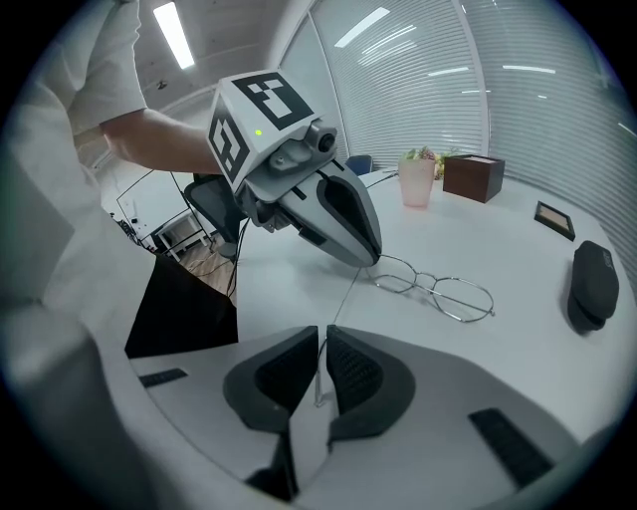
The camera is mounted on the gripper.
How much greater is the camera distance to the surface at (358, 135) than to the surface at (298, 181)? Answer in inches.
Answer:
Roughly 37.4 in farther from the camera.
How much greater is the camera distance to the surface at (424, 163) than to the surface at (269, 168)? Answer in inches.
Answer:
Roughly 5.3 in farther from the camera.
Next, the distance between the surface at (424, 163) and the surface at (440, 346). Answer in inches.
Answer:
I get 12.3 in.
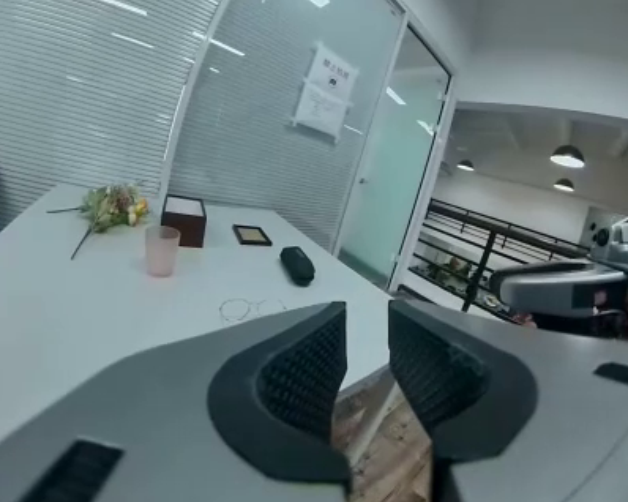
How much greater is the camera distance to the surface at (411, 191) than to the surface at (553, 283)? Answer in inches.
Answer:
Roughly 79.4 in farther from the camera.
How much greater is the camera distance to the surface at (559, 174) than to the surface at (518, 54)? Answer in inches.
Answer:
Roughly 59.1 in farther from the camera.
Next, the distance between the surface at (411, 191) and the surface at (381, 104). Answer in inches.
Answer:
I get 39.7 in.
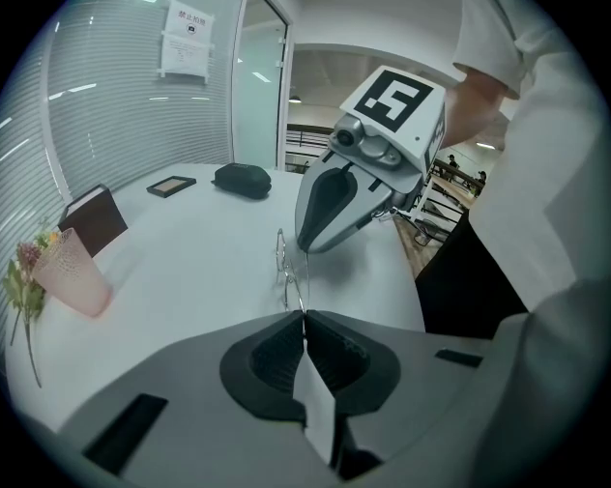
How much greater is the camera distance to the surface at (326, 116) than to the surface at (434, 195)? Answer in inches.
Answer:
Roughly 69.6 in farther from the camera.
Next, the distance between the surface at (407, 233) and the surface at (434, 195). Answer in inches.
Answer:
I get 36.3 in.
